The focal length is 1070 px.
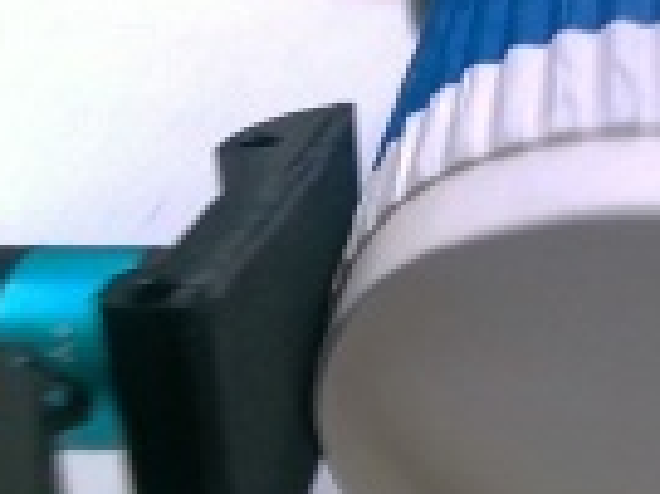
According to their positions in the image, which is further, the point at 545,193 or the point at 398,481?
the point at 398,481

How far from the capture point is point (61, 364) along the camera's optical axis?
86mm

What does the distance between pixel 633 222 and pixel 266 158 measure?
0.118ft

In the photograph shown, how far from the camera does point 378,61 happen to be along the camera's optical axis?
17.40 inches

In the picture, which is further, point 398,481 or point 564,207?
point 398,481

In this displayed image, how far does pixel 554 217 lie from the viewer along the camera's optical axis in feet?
0.23

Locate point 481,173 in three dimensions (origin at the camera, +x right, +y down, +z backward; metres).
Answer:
(0.011, -0.005, -0.078)

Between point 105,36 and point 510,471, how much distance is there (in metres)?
0.39

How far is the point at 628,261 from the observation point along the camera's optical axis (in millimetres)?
72

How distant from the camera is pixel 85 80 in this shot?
1.401 feet

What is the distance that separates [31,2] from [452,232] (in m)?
0.44

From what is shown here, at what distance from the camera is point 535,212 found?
0.238ft

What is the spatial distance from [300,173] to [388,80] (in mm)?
340

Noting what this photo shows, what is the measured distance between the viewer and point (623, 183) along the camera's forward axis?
7.1cm

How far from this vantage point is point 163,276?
0.264ft

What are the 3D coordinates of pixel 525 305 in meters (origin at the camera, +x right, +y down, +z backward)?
(0.014, 0.004, -0.078)

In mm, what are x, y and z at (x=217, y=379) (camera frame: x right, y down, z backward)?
(-7, 9, -79)

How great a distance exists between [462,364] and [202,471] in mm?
20

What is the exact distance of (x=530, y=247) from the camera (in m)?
0.07
